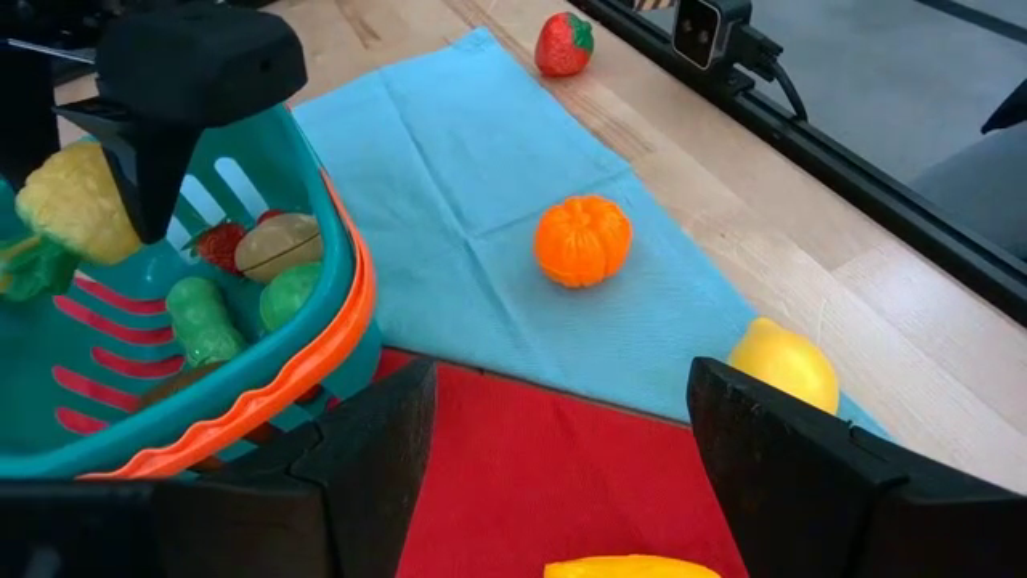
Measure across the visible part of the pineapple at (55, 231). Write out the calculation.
True span ≈ 5.0 cm
Edge pixels: (31, 173), (73, 274)
Span in the image = sqrt((73 - 31)^2 + (274 - 173)^2) = 109 px
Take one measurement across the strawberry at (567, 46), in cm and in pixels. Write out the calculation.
True span ≈ 3.9 cm
Edge pixels: (540, 38), (589, 54)
Span in the image = sqrt((589 - 540)^2 + (54 - 38)^2) = 52 px
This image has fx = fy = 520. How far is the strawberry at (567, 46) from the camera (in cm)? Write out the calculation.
Depth = focal length * true span / span in the image = 520 * 3.9 / 52 = 39.0 cm
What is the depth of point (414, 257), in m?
0.326
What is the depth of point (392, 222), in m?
0.349
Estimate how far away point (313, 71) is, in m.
0.494
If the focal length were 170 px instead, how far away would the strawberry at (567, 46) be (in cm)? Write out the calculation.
Depth = focal length * true span / span in the image = 170 * 3.9 / 52 = 12.8 cm
